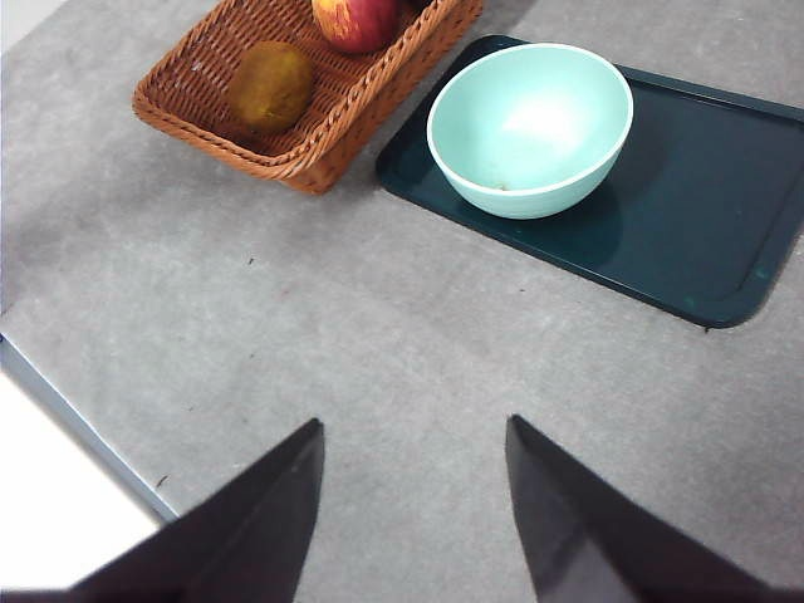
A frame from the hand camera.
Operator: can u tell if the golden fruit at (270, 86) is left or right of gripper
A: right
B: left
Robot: B
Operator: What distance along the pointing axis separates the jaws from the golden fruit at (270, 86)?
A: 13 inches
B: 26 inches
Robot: A
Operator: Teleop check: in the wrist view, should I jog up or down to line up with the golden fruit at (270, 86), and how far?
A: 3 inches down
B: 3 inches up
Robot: B
